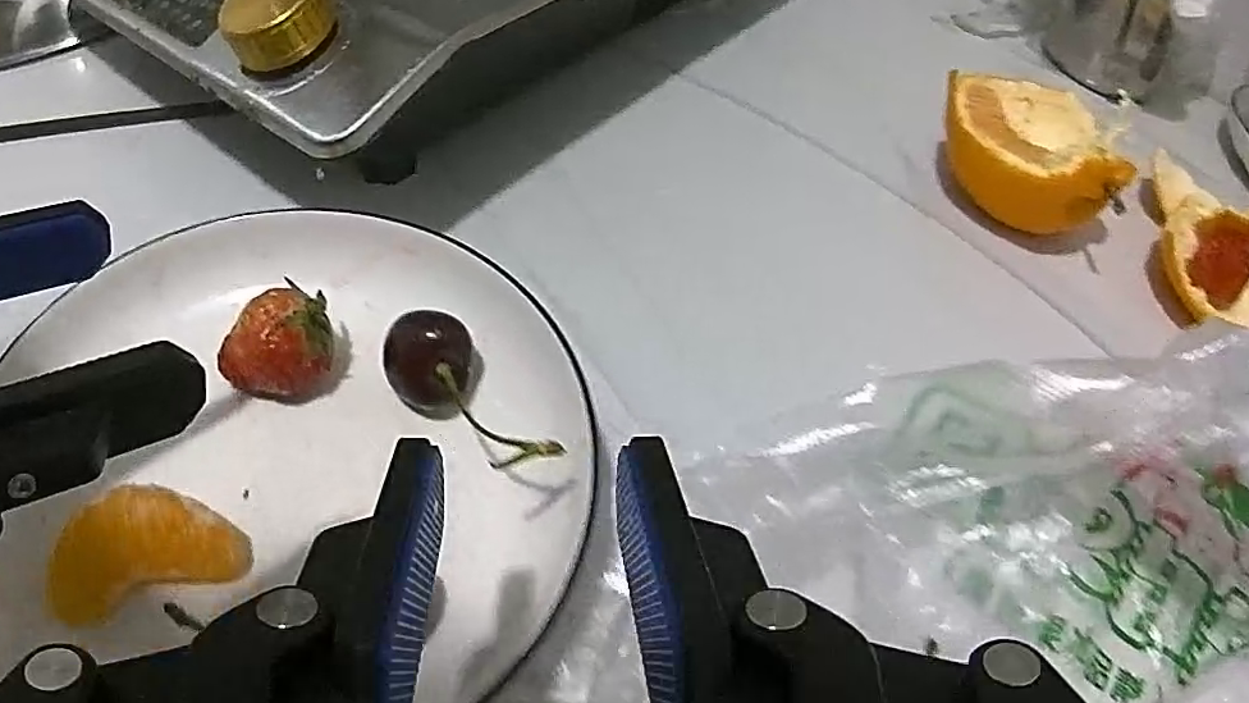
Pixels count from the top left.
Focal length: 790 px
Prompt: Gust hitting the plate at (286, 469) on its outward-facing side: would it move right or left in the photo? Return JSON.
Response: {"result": "right"}

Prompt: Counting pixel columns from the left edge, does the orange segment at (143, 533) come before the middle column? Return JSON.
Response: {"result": "yes"}

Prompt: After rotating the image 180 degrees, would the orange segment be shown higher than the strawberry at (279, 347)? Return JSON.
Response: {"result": "yes"}

